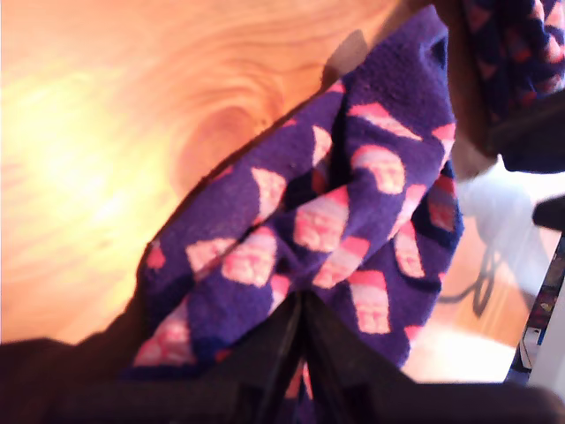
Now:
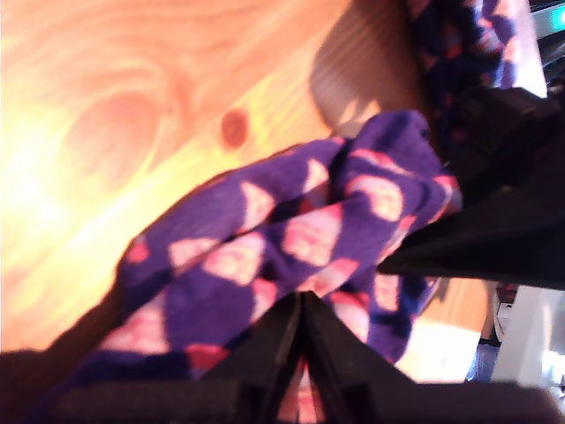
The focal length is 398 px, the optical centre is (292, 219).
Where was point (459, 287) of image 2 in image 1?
[500, 298]
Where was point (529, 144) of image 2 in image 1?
out of view
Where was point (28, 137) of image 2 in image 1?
[160, 140]
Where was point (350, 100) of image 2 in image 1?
hidden
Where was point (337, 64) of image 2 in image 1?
hidden
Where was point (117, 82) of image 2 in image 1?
[226, 97]
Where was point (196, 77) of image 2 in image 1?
[285, 94]
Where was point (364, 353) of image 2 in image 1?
on the gripper
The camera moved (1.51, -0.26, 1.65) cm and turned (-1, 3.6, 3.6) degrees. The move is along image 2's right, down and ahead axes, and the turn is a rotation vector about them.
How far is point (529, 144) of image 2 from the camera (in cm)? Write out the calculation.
Same point in image 1: out of view, so can't triangulate
Depth by eye ≈ 16.2 cm
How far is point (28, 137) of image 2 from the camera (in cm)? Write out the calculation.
Same point in image 1: (160, 140)
Lens distortion: small
With the camera's turn undone = (160, 140) rotated by (1, -3.6, -3.6) degrees = (126, 140)
Shift in x = 126 − 28 = 98 px
Pixels from centre = 126 − 292 = -166 px
Depth = (focal length × move right − pixels from centre × move ahead) / shift = (398 × 1.51 − (-166) × 1.65) / 98 = (600.98 − (-273.9)) / 98 = 874.88 / 98 = 8.9 cm
